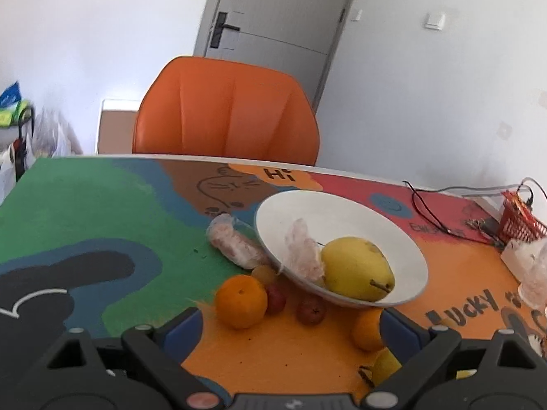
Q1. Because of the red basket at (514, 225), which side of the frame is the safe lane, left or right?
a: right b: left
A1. b

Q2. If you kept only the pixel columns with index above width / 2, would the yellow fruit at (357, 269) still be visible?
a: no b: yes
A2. b

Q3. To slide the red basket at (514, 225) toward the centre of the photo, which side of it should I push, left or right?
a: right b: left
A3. a

